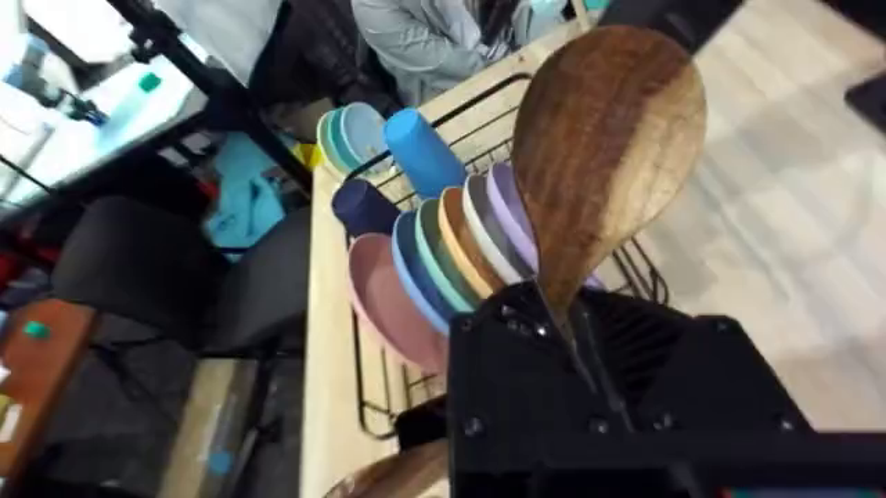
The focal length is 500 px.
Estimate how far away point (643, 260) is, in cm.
53.6
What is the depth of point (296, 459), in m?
1.680
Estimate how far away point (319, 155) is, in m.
1.961
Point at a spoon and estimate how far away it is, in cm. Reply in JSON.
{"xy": [602, 154], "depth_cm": 17.7}
